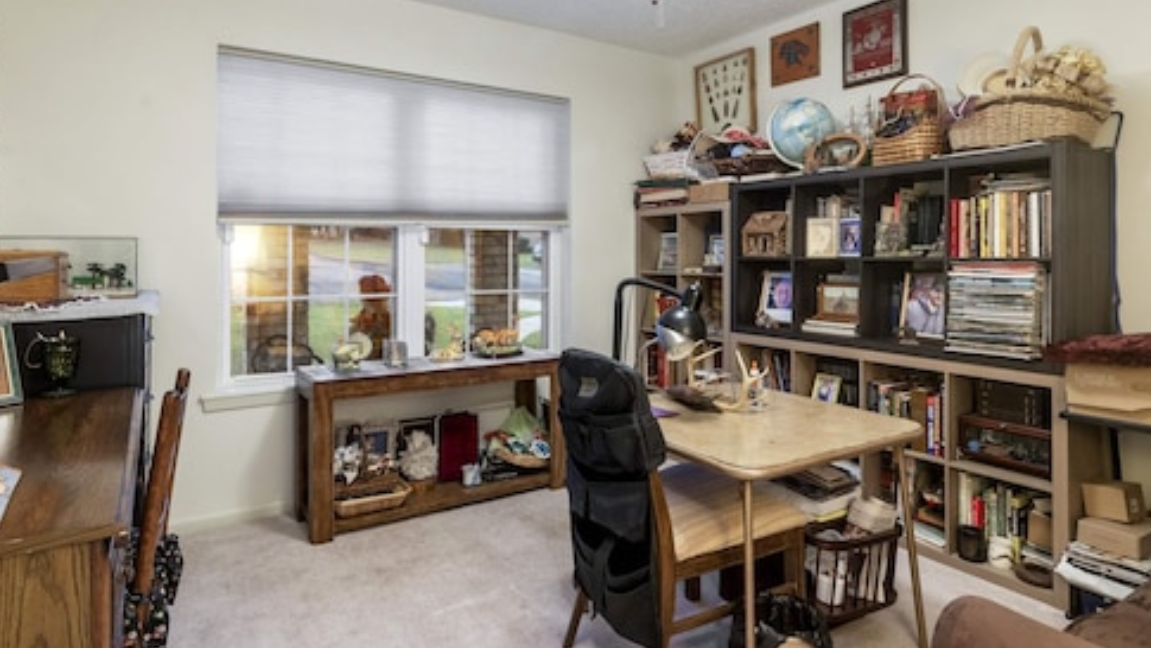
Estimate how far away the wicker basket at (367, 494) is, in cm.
295.9
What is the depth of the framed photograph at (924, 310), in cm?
283.8
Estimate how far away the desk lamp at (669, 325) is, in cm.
201.6
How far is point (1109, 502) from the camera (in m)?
2.207
